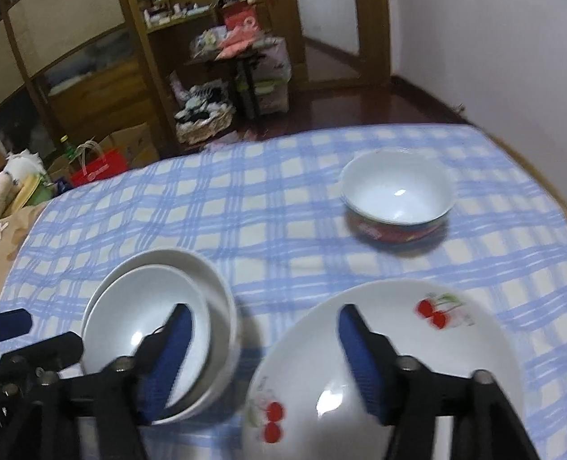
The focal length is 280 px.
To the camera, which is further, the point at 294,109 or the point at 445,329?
the point at 294,109

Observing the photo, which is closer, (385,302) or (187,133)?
(385,302)

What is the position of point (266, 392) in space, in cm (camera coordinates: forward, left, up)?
(15.0, 0.9, -10.1)

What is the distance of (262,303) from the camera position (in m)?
0.22

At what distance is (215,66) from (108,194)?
1.24 metres

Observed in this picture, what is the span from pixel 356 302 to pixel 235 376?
10.3cm

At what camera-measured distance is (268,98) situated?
56.72 inches

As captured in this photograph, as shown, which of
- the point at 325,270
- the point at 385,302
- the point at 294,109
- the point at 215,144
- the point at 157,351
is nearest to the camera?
the point at 157,351

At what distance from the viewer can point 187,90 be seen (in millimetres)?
1298

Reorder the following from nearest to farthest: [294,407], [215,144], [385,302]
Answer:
[294,407] < [385,302] < [215,144]

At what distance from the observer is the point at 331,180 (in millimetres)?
329

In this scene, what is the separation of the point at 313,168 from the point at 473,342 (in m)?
0.27

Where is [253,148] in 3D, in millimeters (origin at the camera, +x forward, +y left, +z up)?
(402, 44, 124)

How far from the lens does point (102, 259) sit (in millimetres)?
292

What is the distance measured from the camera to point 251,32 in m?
0.91

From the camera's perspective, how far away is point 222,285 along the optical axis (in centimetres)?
17.3

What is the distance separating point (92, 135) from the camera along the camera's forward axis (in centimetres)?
119.5

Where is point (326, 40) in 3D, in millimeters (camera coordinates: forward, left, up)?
(1583, -320, 1316)

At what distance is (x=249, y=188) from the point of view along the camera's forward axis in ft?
1.15

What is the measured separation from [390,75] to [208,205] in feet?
6.76

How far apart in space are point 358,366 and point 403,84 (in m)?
2.14

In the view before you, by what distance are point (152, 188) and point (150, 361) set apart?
1.151ft
